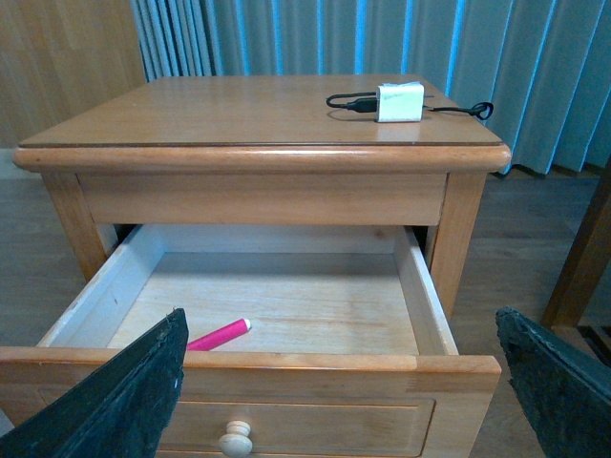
<question>Quick check: fingertips to the pink marker at pixel x=221, y=334, along the approach axis, how far?
(a) 65 mm
(b) 120 mm
(c) 36 mm
(d) 221 mm</question>
<answer>(d) 221 mm</answer>
<question>Find the gripper displacement, left-right and up-down in the camera view, that aligns it with the round knob at pixel x=236, y=442.
(a) 59 mm right, 200 mm down
(b) 59 mm right, 200 mm up
(c) 59 mm left, 200 mm up
(d) 59 mm left, 200 mm down</question>
<answer>(d) 59 mm left, 200 mm down</answer>
<question>For a straight-on approach to the open drawer at pixel x=287, y=363, what lateral and vertical repositioning does the gripper need first?
(a) 21 mm left, 134 mm up
(b) 21 mm left, 134 mm down
(c) 21 mm right, 134 mm down
(d) 21 mm right, 134 mm up</question>
<answer>(b) 21 mm left, 134 mm down</answer>
<question>How far in front of the tool tip does the open drawer at pixel x=287, y=363 sit along the gripper's pointing direction, ignoring sideways offset?
(a) 102 mm
(b) 62 mm</question>
<answer>(a) 102 mm</answer>
<question>In the end effector's frame, where vertically is the pink marker at pixel x=221, y=334 compared with the gripper's line of pointing?
(a) 227 mm down
(b) 227 mm up</question>
<answer>(a) 227 mm down</answer>
<question>What's the fingertip-to-target distance if the target is the white charger block at pixel x=400, y=101?
(a) 674 mm
(b) 359 mm
(c) 1265 mm</question>
<answer>(b) 359 mm</answer>
<question>The pink marker at pixel x=221, y=334, left of the hand or right of it?
(a) left
(b) right</question>
<answer>(a) left</answer>
